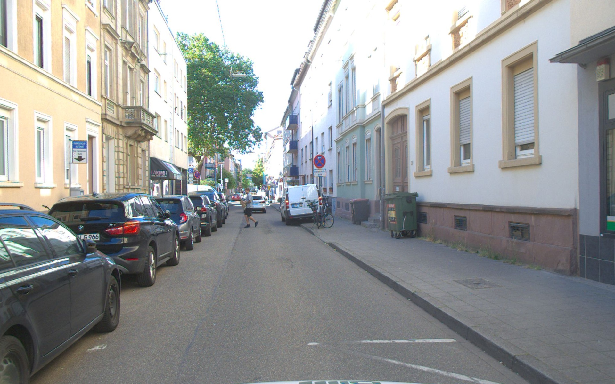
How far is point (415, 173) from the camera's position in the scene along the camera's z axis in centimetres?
1637

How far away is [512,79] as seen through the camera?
34.6 ft

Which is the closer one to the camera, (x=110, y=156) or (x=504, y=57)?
(x=504, y=57)

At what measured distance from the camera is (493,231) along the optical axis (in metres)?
11.2

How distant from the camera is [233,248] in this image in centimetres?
1490

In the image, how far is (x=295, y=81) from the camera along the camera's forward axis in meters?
60.5

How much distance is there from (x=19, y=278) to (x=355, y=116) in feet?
72.9

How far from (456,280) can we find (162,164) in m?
26.8

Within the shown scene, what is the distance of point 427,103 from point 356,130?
9.39 m

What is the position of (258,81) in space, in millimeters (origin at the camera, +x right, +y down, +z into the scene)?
(-8092, -15247, 77245)

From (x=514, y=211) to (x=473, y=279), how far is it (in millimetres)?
2385

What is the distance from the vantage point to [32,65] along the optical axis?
15.1 m

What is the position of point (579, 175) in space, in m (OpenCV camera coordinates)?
(4.33, -0.21, 8.37)

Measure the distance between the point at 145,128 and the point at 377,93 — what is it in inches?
465

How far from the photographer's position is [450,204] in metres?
13.6

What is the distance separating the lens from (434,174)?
48.9ft

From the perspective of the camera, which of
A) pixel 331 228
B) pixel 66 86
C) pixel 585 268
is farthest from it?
pixel 331 228

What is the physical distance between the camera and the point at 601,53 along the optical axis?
24.4ft

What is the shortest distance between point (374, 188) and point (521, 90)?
12.3 m

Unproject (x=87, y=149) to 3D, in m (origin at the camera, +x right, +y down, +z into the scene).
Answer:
(-7.60, -1.25, 17.49)

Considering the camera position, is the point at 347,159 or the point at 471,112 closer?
the point at 471,112

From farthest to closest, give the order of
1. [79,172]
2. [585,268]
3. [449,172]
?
[79,172], [449,172], [585,268]

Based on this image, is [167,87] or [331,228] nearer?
[331,228]
